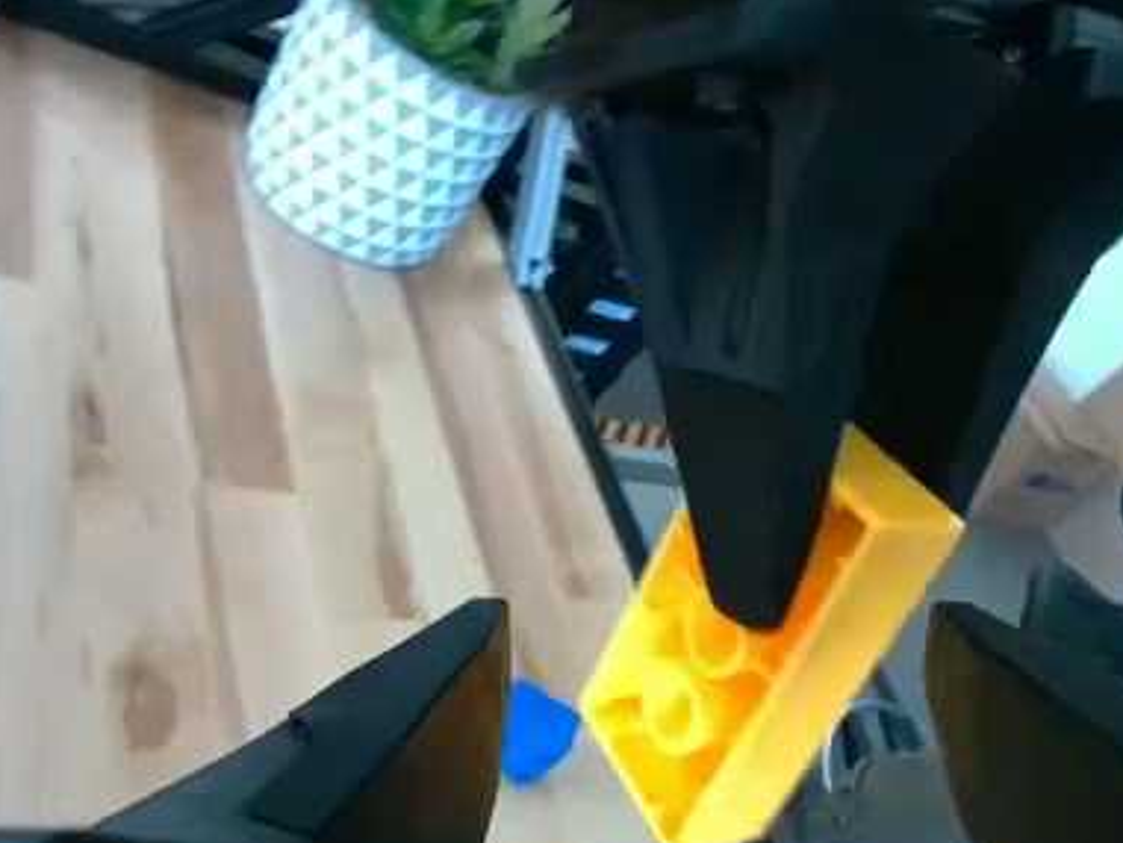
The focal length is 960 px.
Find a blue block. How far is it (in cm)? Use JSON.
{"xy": [540, 720], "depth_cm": 37.7}
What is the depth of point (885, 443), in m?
0.155
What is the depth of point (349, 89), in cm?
47.9
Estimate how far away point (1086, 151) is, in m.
0.130
